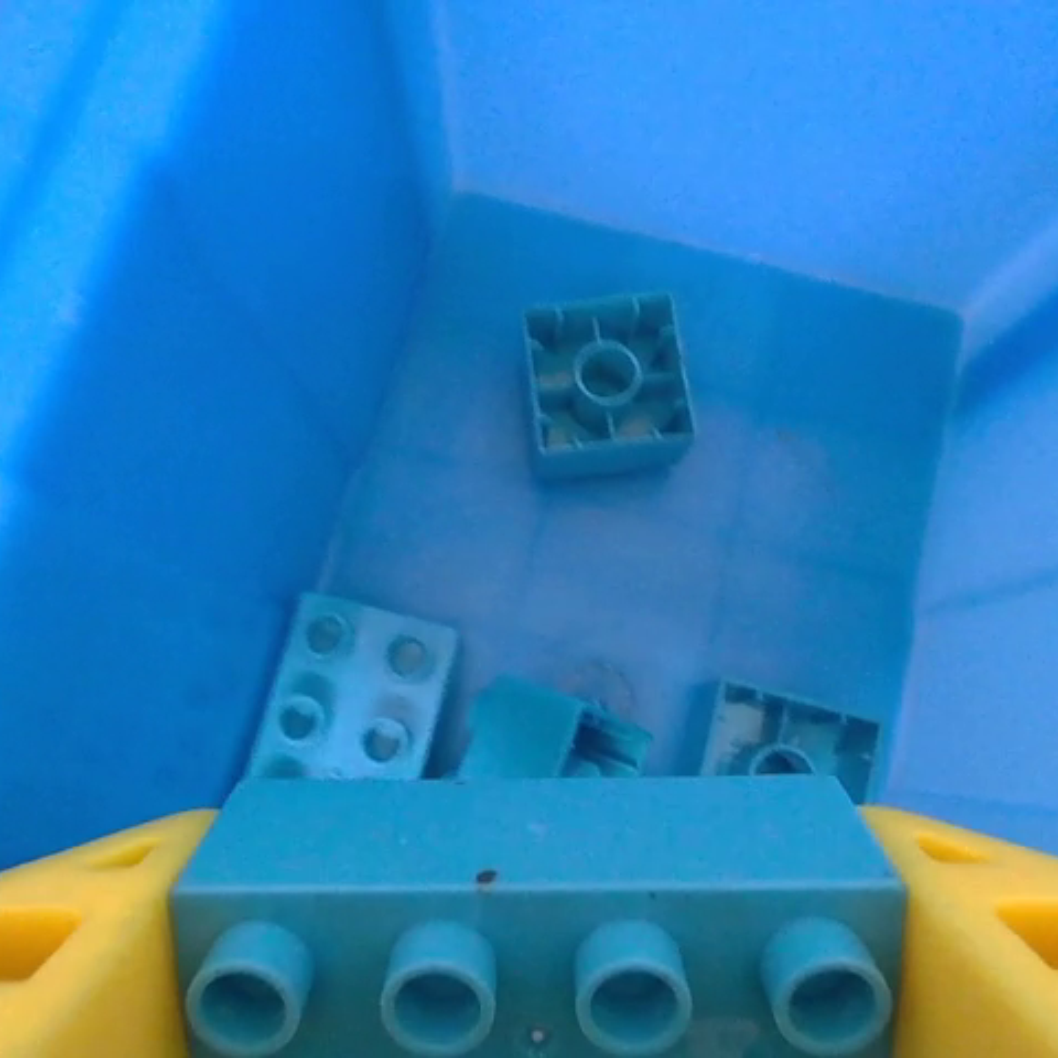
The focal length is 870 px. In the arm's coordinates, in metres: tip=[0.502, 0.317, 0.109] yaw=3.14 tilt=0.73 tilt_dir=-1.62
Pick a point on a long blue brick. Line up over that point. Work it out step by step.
Long blue brick: at (536, 882)
Going straight down, the gripper lands at: (534, 858)
Gap right in the image ≈ -0.001 m
Gap up in the image ≈ 0.000 m
Image right, in the arm's axes = (cos(yaw), sin(yaw)) = (cos(3.14), sin(3.14)) = (-1.000, 0.002)
Image up, in the arm's axes = (-sin(yaw), cos(yaw)) = (-0.002, -1.000)
Move = gap right × image right + gap up × image up = -0.001 × (-1.000, 0.002) + 0.000 × (-0.002, -1.000) = (0.001, 0.000) m
Target = tip + move = (0.502, 0.317) + (0.001, 0.000) = (0.503, 0.317) m
Length of the move = √(0.001² + 0.000²) = 0.001 m
Lined up before moving (within 0.02 m)? 0.001 < 0.02, so yes
